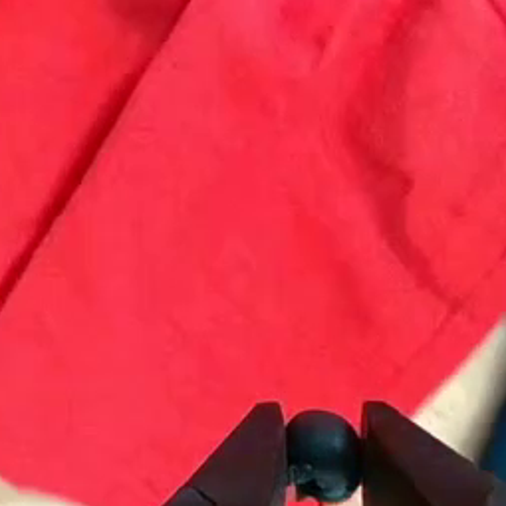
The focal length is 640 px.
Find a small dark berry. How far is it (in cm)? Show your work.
Position in the image: (316, 455)
Opposite edges: (321, 410), (326, 503)
Apparent size = √((326 - 321)² + (503 - 410)²) = 93 px
Actual size ≈ 1.4 cm
Distance = focal length × actual size / apparent size = 640 × 1.4 / 93 = 9.6 cm
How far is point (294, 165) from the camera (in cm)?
20.2
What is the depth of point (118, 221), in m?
0.20
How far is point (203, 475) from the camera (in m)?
0.08
